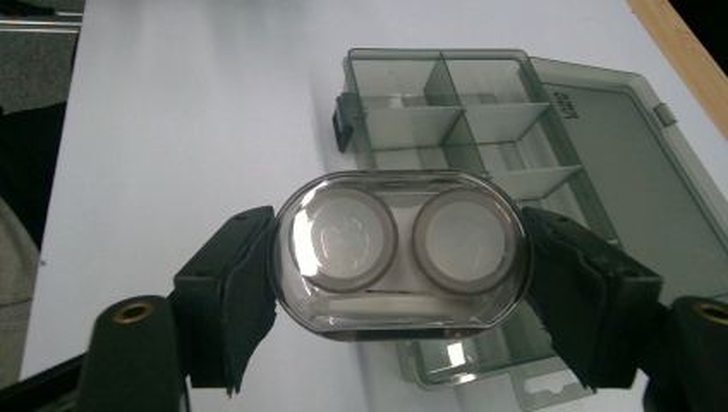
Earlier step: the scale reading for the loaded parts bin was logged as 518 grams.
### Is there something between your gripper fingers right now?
Yes, a transparent rounded case is between my fingers.

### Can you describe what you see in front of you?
My two dark gripper fingers are holding a clear, rounded case with two round parts inside it. Behind it, an open, translucent grey-green organizer with divided compartments lies on a white surface. Some dark and grey items are visible beyond the left edge of the surface.

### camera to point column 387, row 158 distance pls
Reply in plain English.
Along the camera's viewing axis, point column 387, row 158 is 9.9in out.

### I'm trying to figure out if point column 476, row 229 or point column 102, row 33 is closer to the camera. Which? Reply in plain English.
The nearer to the camera, of point column 476, row 229 and point column 102, row 33, is point column 476, row 229.

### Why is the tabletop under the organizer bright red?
The tabletop isn't red; it is white.

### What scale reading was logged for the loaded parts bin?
518 grams

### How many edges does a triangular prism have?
A triangular prism has nine edges.

